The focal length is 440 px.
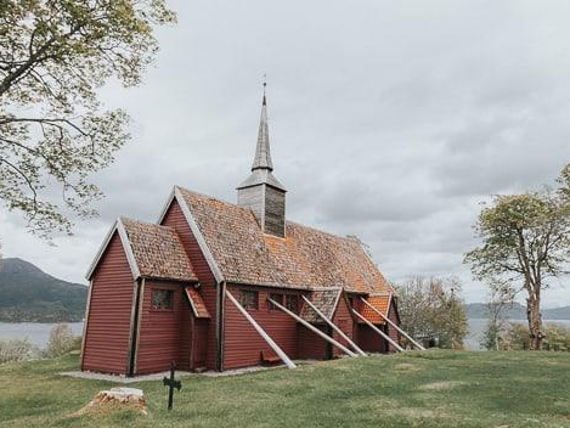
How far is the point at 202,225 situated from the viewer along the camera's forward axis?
2358cm

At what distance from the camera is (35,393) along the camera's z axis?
49.3ft

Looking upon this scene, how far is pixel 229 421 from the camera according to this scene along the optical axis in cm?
1026

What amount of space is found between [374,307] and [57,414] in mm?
24919

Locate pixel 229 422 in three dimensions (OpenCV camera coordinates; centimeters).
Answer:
(-131, 492, 1015)

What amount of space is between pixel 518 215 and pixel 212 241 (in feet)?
86.8

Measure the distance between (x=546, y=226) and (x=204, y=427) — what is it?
3483 cm

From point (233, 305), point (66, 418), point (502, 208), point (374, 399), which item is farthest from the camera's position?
point (502, 208)

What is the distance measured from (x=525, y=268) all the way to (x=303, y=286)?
21.9m

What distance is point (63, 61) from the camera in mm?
13754

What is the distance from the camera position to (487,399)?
1261 cm

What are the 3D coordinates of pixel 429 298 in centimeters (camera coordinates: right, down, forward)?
(1982, 1162, 5873)

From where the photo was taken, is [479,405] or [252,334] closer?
[479,405]

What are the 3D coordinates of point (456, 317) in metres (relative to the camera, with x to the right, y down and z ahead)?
(22.09, 13.44, 55.11)

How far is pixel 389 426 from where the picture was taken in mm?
9866

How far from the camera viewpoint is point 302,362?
25008 millimetres

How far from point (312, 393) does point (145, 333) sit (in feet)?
29.8

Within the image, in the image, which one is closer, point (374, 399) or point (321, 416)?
point (321, 416)

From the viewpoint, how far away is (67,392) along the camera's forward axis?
15.2 m

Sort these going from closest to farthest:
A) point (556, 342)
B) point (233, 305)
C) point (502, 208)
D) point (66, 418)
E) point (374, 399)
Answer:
point (66, 418) → point (374, 399) → point (233, 305) → point (502, 208) → point (556, 342)

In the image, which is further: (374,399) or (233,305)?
(233,305)

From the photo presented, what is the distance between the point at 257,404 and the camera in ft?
40.2

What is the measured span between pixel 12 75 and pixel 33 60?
78 centimetres
